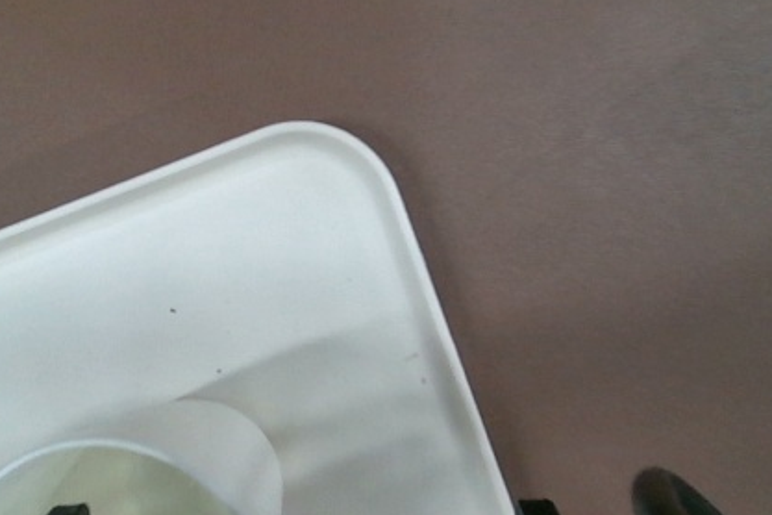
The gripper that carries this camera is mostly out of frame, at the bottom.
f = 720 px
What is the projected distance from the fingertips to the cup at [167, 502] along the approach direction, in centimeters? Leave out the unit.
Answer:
7.2
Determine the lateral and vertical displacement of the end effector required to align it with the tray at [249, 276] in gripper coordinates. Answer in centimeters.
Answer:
left by 2.2 and up by 4.3
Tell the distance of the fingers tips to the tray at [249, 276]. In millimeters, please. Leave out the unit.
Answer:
92
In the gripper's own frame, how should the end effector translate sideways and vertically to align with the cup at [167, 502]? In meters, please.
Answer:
left by 0.050 and down by 0.033
